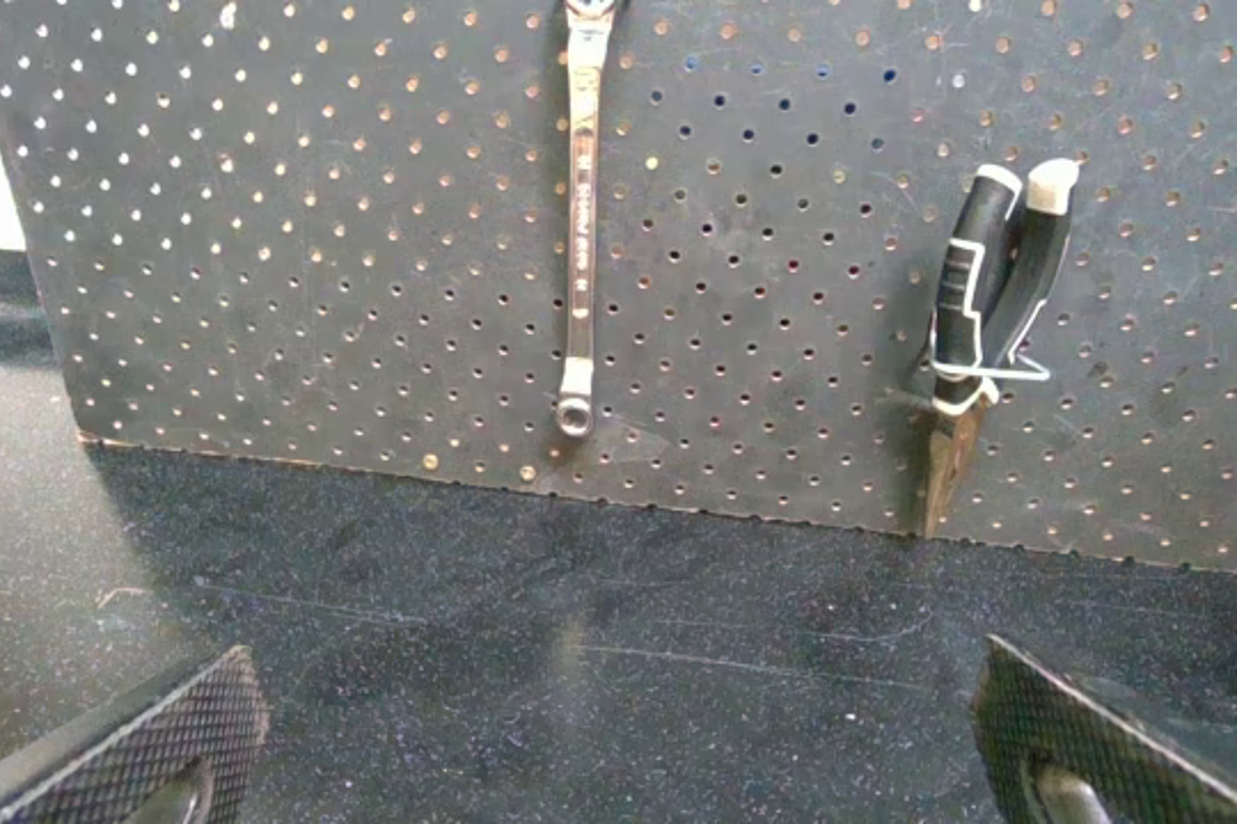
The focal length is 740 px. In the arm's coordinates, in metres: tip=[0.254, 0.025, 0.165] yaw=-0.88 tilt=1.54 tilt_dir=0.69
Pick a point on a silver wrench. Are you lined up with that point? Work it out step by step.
Silver wrench: pixel (576, 397)
Going straight down, the gripper lands: below the image
Error right in the image: about -0.021 m
Error up in the image: about 0.238 m
Image right, in the arm's axes = (cos(yaw), sin(yaw)) = (cos(-0.88), sin(-0.88)) = (0.637, -0.771)
Image up, in the arm's axes = (-sin(yaw), cos(yaw)) = (0.771, 0.637)
Move = error right * image right + error up * image up = -0.021 * (0.637, -0.771) + 0.238 * (0.771, 0.637) = (0.170, 0.168) m
Goal = tip + move = (0.254, 0.025) + (0.170, 0.168) = (0.424, 0.193) m
Distance to move = sqrt(0.170^2 + 0.168^2) = 0.239 m
Lined up (within 0.02 m)? 0.239 >= 0.02, so no
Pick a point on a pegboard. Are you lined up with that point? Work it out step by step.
Pegboard: pixel (289, 159)
Going straight down, the gripper lands: below the image
Error right in the image: about -0.158 m
Error up in the image: about 0.271 m
Image right, in the arm's axes = (cos(yaw), sin(yaw)) = (cos(-0.88), sin(-0.88)) = (0.637, -0.771)
Image up, in the arm's axes = (-sin(yaw), cos(yaw)) = (0.771, 0.637)
Move = error right * image right + error up * image up = -0.158 * (0.637, -0.771) + 0.271 * (0.771, 0.637) = (0.108, 0.294) m
Goal = tip + move = (0.254, 0.025) + (0.108, 0.294) = (0.362, 0.319) m
Distance to move = sqrt(0.108^2 + 0.294^2) = 0.313 m
Lined up (within 0.02 m)? 0.313 >= 0.02, so no
